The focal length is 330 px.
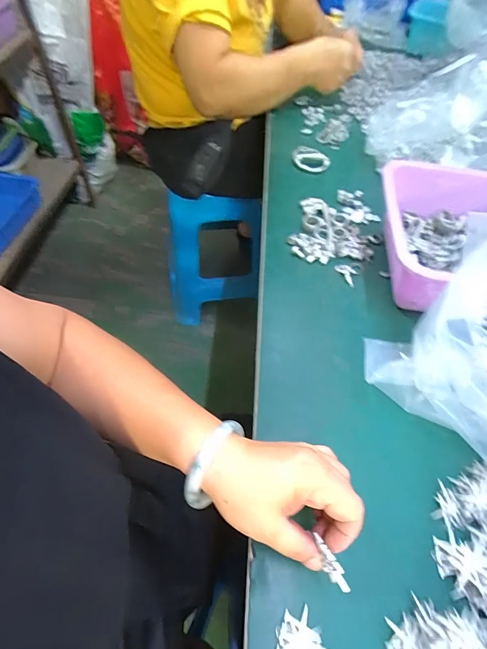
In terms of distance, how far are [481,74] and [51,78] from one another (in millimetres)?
1383

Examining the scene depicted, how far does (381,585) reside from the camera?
21.4 cm

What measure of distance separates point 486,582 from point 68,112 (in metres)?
1.787

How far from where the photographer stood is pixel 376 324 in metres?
0.395

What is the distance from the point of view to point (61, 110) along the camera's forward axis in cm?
145.6

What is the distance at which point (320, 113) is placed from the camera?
720mm

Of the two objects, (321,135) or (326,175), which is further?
(321,135)

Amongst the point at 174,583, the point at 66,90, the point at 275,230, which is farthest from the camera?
the point at 66,90

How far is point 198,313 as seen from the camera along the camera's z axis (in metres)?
1.254

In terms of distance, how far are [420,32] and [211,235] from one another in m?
0.818

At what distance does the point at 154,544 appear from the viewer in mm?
271

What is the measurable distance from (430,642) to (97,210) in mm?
1858

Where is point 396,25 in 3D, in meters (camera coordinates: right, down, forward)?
(0.438, -0.799, 1.070)

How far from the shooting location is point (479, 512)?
242mm

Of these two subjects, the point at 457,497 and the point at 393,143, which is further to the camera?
the point at 393,143

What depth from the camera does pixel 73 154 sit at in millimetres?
1567

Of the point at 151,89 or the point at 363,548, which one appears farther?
the point at 151,89

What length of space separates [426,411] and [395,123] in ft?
1.648

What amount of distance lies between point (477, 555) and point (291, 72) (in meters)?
0.772

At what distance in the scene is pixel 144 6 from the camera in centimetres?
70.1

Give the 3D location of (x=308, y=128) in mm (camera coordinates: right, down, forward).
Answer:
(126, -343, 684)

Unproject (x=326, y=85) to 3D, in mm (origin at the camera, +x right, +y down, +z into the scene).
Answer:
(169, -442, 731)

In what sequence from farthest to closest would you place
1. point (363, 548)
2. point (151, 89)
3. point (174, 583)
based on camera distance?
1. point (151, 89)
2. point (174, 583)
3. point (363, 548)
